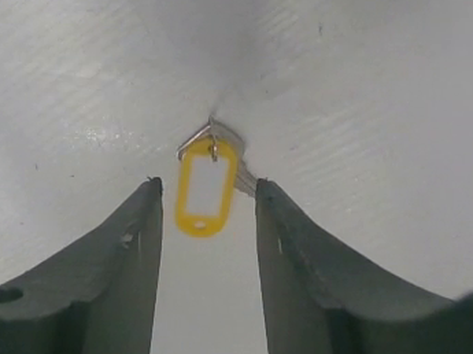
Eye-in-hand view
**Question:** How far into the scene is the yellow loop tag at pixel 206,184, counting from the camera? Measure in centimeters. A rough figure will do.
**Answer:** around 22 centimeters

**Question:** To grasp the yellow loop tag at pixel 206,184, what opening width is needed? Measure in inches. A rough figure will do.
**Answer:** around 1 inch

